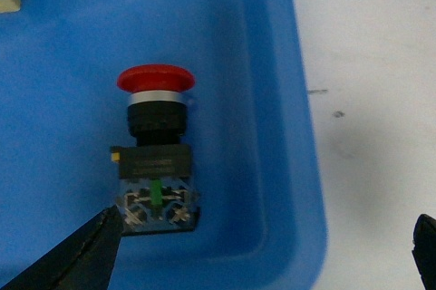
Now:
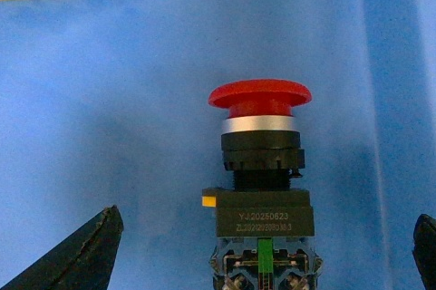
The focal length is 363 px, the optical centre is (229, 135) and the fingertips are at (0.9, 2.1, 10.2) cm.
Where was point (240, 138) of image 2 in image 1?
[137, 107]
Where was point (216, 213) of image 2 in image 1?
[119, 162]
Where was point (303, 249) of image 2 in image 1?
[183, 186]
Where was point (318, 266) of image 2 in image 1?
[195, 198]
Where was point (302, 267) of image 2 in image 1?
[183, 199]
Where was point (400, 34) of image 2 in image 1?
[263, 37]
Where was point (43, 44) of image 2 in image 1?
out of view
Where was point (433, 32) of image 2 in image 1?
[280, 34]
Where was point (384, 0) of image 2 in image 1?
[255, 12]
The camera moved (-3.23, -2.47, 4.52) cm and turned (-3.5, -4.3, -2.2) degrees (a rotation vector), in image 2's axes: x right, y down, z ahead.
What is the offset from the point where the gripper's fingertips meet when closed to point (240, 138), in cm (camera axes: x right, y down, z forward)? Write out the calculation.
Same point in image 1: (137, 107)
Lens distortion: small
Without the rotation = (137, 107) rotated by (3.5, 4.3, 2.2) degrees = (167, 82)
Shift in x = 167 − 240 = -73 px
Pixels from centre = 167 − 229 = -62 px
Depth = (focal length × move right − pixels from centre × move ahead) ÷ shift = (363 × (-3.23) − (-62) × 4.52) ÷ (-73) = (-1172.49 − (-280.24)) ÷ (-73) = -892.25 ÷ (-73) = 12.2 cm
Right of the camera = (x − centre x) × depth ÷ focal length = (240 − 229) × 12.2 ÷ 363 = 0.4 cm
Down from the camera = (y − centre y) × depth ÷ focal length = (138 − 135) × 12.2 ÷ 363 = 0.1 cm
Offset = (right, down, depth) − fingertips = (0.4, 0.1, 12.2) − (0.9, 2.1, 10.2) = (-0.5, -2.0, 2.0) cm
Would closing now pinch that exact spot? no
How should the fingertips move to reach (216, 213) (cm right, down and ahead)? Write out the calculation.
Same point in image 1: (119, 162)
Lens distortion: small
Without the rotation = (119, 162) rotated by (3.5, 4.3, 2.2) degrees = (148, 136)
Shift in y = 136 − 213 = -77 px
Pixels from centre = 136 − 135 = 1 px
Depth = (focal length × move down − pixels from centre × move ahead) ÷ shift = (363 × (-2.47) − 1 × 4.52) ÷ (-77) = (-896.61 − 4.52) ÷ (-77) = -901.13 ÷ (-77) = 11.7 cm
Right of the camera = (x − centre x) × depth ÷ focal length = (216 − 229) × 11.7 ÷ 363 = -0.4 cm
Down from the camera = (y − centre y) × depth ÷ focal length = (213 − 135) × 11.7 ÷ 363 = 2.5 cm
Offset = (right, down, depth) − fingertips = (-0.4, 2.5, 11.7) − (0.9, 2.1, 10.2) = (-1.3, 0.4, 1.5) cm
Would closing now pinch that exact spot? maybe
